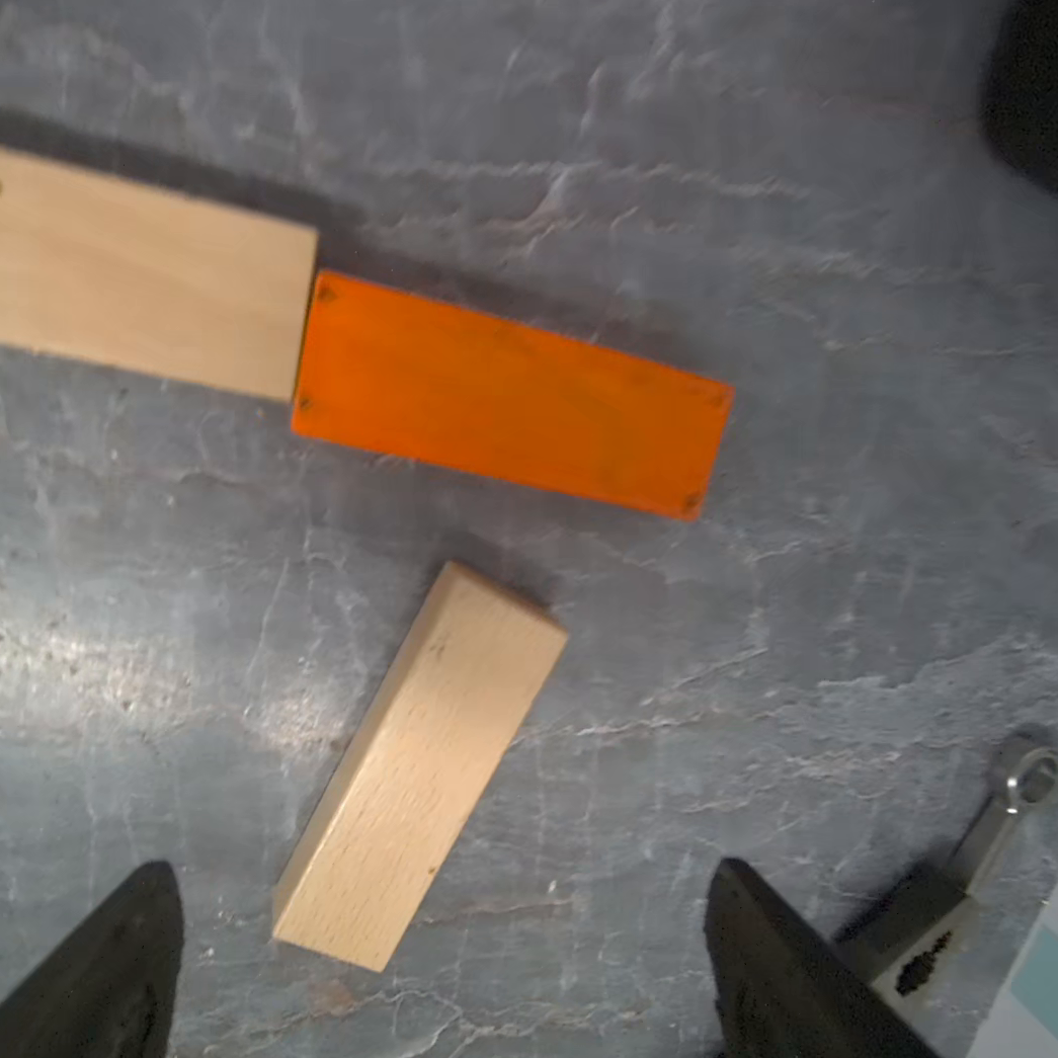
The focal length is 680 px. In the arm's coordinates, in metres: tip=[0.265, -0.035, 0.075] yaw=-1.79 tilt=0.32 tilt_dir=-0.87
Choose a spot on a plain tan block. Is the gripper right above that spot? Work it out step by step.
Plain tan block: at (477, 656)
Where the gripper would land: (398, 721)
Error right in the picture ~ 0.017 m
Error up in the picture ~ 0.014 m
Picture right, in the arm's axes = (cos(yaw), sin(yaw)) = (cos(-1.79), sin(-1.79)) = (-0.217, -0.976)
Picture up, in the arm's axes = (-sin(yaw), cos(yaw)) = (0.976, -0.217)
Move = error right * picture right + error up * picture up = 0.017 * (-0.217, -0.976) + 0.014 * (0.976, -0.217) = (0.010, -0.020) m
Goal = tip + move = (0.265, -0.035) + (0.010, -0.020) = (0.275, -0.055) m
Distance to move = sqrt(0.010**2 + (-0.020)**2) = 0.022 m
Lined up (within 0.02 m)? 0.022 >= 0.02, so no
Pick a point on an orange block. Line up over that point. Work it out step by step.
Orange block: at (430, 382)
Where the gripper would land: (398, 721)
Error right in the picture ~ 0.006 m
Error up in the picture ~ 0.069 m
Picture right, in the arm's axes = (cos(yaw), sin(yaw)) = (cos(-1.79), sin(-1.79)) = (-0.217, -0.976)
Picture up, in the arm's axes = (-sin(yaw), cos(yaw)) = (0.976, -0.217)
Move = error right * picture right + error up * picture up = 0.006 * (-0.217, -0.976) + 0.069 * (0.976, -0.217) = (0.066, -0.021) m
Goal = tip + move = (0.265, -0.035) + (0.066, -0.021) = (0.331, -0.056) m
Distance to move = sqrt(0.066**2 + (-0.021)**2) = 0.069 m
Lined up before the move (within 0.02 m)? 0.069 >= 0.02, so no
